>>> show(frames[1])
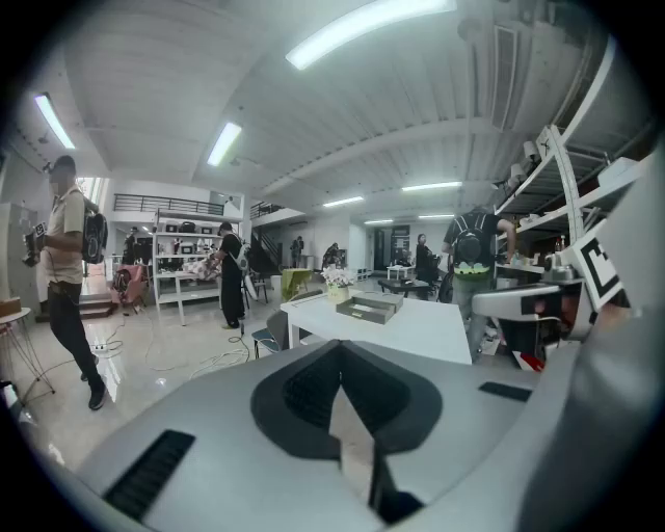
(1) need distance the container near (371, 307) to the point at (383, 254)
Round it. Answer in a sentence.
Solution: distance from the container near (371, 307) to the point at (383, 254) is roughly 5.1 meters
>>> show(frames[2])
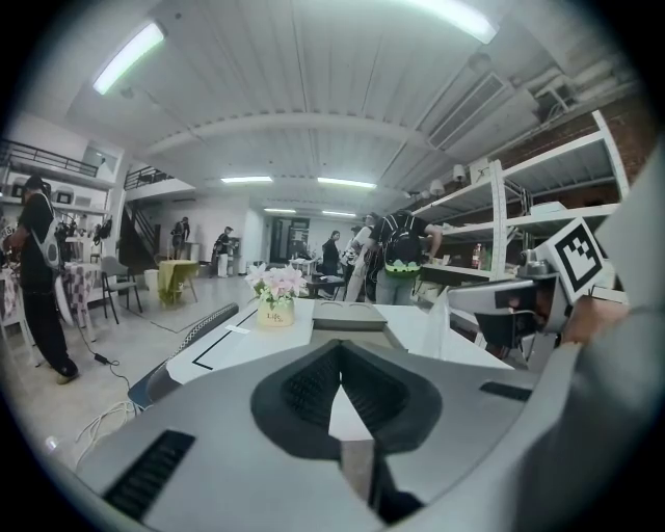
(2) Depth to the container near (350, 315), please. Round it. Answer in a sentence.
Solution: Relative to the camera, the container near (350, 315) sits at a depth of 0.5 meters.
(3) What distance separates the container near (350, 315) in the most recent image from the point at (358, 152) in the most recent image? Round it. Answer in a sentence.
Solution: A string stretched from the container near (350, 315) in the most recent image to the point at (358, 152) in the most recent image would measure 3.0 meters.
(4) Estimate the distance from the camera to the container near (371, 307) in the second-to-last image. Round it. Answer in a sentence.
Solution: The container near (371, 307) in the second-to-last image is at a depth of 0.8 meters.
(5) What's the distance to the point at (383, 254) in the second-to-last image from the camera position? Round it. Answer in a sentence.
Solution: The distance between the camera and the point at (383, 254) in the second-to-last image comes out to 5.5 meters.
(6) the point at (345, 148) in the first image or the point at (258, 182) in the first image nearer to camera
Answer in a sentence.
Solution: Comparing the point at (345, 148) in the first image and the point at (258, 182) in the first image, the smaller distance from the camera belongs to the point at (345, 148) in the first image.
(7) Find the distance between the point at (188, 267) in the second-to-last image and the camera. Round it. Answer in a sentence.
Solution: The z-distance from the camera to the point at (188, 267) in the second-to-last image is 2.2 meters.
